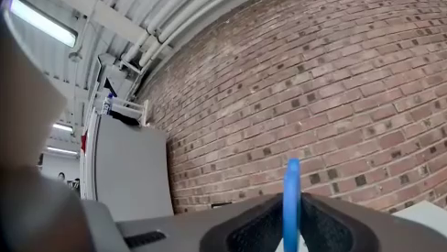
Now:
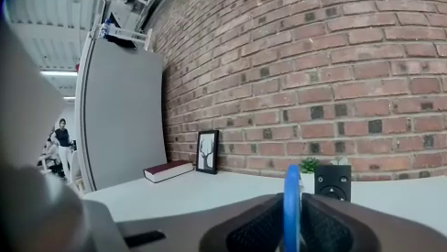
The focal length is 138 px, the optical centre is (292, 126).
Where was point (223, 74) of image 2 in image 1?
[229, 153]
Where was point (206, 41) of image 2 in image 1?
[208, 122]
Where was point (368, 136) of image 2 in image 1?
[357, 189]
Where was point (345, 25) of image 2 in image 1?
[323, 107]
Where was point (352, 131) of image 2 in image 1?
[344, 188]
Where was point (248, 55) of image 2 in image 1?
[251, 137]
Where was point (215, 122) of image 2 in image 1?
[227, 195]
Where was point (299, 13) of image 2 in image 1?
[286, 100]
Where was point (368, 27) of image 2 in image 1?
[341, 106]
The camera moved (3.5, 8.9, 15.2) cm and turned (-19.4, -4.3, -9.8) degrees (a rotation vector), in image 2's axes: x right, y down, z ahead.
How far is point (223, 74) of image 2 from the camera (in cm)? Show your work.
Match in image 1: (229, 153)
Lens distortion: too large to triangulate
Depth by eye ≈ 58.4 cm
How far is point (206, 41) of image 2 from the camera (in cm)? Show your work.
Match in image 1: (208, 122)
Lens distortion: too large to triangulate
Depth by eye ≈ 62.4 cm
